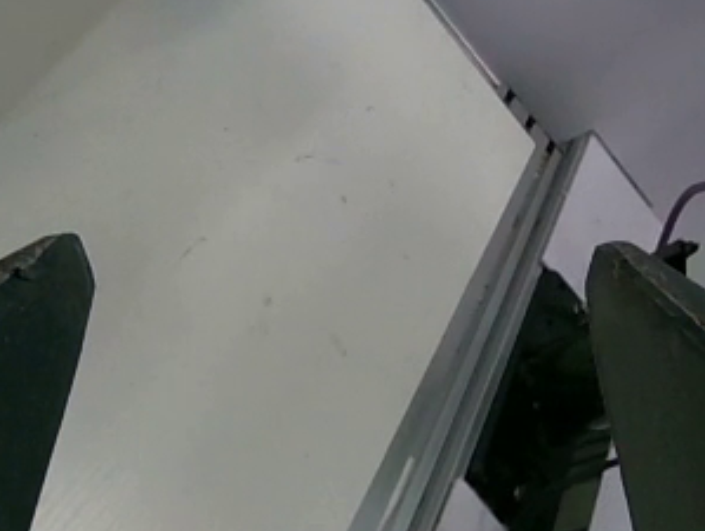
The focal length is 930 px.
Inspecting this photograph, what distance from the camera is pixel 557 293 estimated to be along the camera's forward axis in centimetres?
68.7

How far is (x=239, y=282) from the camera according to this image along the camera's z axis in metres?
0.49

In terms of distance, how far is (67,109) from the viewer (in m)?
0.45

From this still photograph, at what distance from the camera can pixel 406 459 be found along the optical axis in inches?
21.00

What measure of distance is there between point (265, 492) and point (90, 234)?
0.15 metres

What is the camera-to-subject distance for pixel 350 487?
495mm

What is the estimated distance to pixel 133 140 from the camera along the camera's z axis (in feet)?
1.55

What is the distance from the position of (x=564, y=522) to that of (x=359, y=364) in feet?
0.62

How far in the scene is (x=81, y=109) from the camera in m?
0.46

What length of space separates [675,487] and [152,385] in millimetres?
349

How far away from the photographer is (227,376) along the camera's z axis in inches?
18.27

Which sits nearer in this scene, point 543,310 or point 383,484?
point 383,484

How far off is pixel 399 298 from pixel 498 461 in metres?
0.11

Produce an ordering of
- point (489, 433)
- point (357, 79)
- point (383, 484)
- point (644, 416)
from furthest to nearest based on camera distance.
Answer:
point (357, 79) > point (489, 433) > point (383, 484) > point (644, 416)

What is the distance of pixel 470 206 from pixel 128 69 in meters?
0.28

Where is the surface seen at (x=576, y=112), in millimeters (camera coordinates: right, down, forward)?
(199, -136, 809)

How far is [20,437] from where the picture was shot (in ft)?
0.41

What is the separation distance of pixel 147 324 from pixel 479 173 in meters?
0.33

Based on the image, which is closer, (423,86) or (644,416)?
(644,416)

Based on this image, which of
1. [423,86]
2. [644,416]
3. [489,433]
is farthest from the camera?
[423,86]

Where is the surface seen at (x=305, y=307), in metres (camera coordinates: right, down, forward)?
(-0.026, 0.022, 0.517)

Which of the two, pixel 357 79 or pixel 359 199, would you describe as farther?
pixel 357 79

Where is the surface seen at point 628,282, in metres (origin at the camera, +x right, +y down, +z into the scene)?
(0.037, 0.002, 0.126)
